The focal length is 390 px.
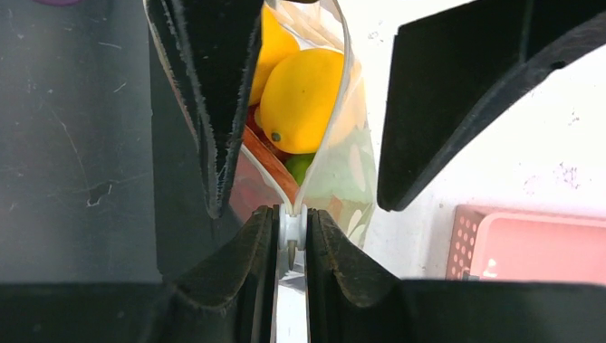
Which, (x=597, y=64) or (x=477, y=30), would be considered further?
(x=597, y=64)

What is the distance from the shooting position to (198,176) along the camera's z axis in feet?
1.431

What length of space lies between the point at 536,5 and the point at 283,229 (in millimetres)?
97

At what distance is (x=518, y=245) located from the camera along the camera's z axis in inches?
18.58

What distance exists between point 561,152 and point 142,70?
0.489 meters

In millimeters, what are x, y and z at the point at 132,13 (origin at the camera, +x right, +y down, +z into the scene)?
(-183, -170, 414)

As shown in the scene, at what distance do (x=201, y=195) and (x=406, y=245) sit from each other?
244 millimetres

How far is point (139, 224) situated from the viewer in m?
0.442

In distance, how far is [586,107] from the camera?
0.458 metres

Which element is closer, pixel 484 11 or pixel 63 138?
pixel 484 11

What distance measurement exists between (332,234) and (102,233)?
1.350ft

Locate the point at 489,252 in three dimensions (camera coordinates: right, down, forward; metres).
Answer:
(0.223, 0.096, 0.471)

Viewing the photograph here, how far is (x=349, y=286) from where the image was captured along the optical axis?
7.2 cm

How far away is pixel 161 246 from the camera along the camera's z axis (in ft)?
1.459

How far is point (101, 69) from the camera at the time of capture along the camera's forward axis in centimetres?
42.1

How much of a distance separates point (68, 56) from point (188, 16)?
16.66 inches

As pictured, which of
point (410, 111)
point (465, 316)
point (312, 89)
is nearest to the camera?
point (465, 316)

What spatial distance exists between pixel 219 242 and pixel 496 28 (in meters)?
0.385

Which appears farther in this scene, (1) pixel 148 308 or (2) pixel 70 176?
(2) pixel 70 176

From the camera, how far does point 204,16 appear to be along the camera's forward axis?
7.7 cm

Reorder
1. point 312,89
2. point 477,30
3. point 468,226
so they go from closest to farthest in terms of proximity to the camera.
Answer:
point 477,30, point 312,89, point 468,226

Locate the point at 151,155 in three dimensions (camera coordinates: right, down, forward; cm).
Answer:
(-16.8, -1.8, 43.4)

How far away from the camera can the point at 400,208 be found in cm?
16.1
